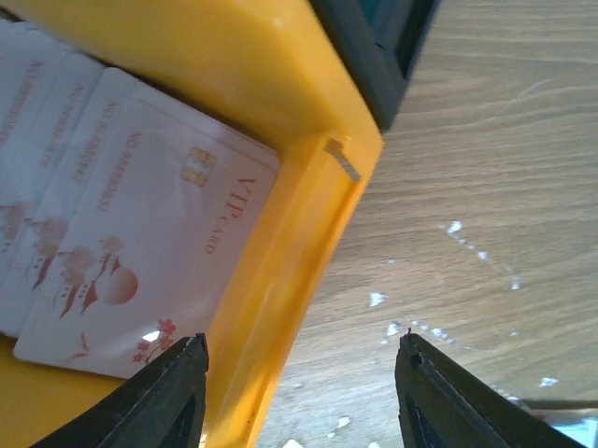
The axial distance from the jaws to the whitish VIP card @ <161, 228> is 0.033 meters.
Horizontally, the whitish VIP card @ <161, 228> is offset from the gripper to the left.
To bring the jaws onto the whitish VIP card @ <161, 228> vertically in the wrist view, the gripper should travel 0.022 meters up.
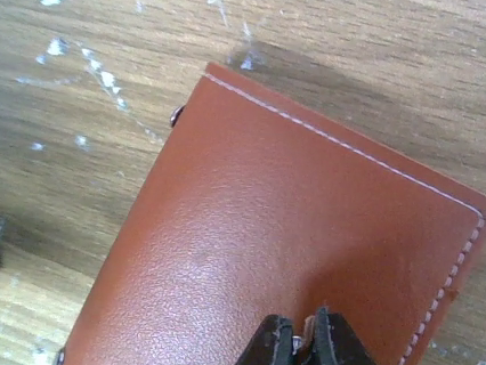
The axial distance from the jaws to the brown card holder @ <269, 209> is 0.016 meters.
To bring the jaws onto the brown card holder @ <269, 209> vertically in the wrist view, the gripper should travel 0.023 meters up.
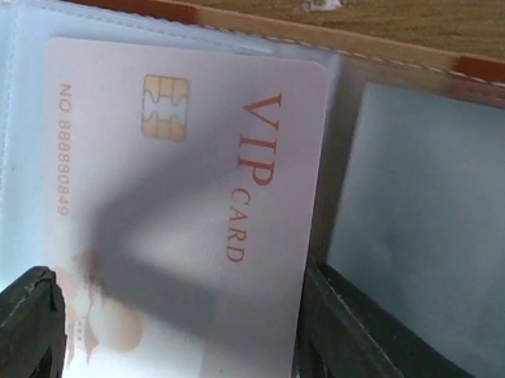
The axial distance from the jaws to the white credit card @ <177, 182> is 0.009 meters.
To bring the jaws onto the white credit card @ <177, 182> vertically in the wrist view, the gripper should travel 0.020 meters up.
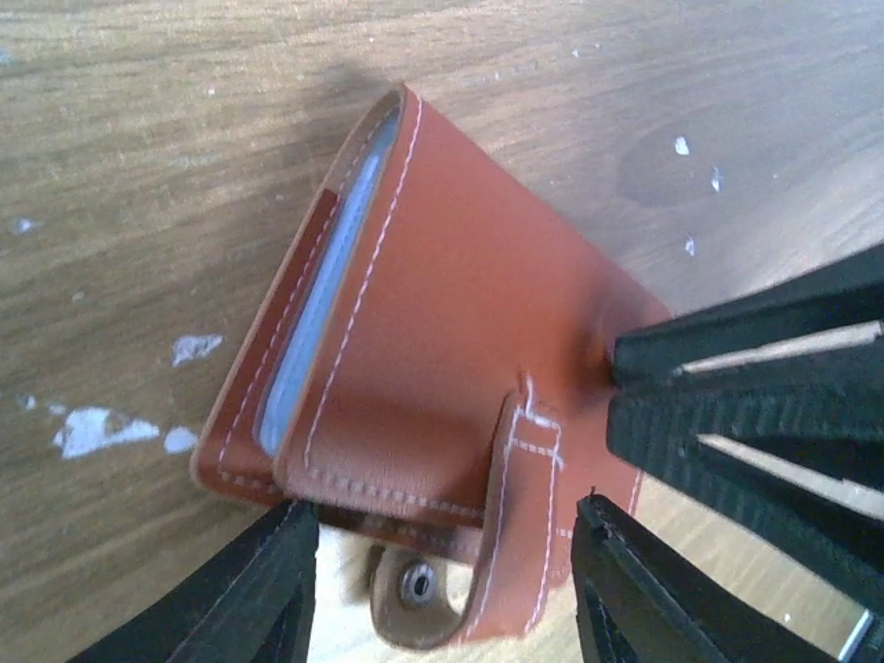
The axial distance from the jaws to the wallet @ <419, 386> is 0.010 meters.
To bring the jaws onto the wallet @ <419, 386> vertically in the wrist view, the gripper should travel 0.024 meters up.
